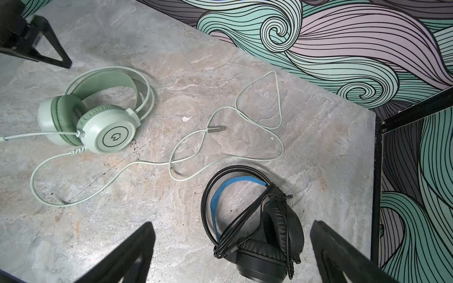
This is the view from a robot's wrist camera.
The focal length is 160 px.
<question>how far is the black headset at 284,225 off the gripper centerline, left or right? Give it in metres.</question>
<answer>0.096m right</answer>
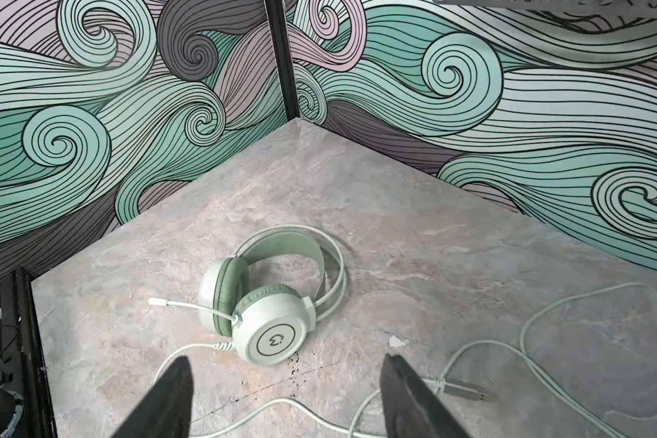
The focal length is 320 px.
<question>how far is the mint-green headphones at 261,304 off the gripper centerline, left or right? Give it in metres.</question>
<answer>0.026m left</answer>
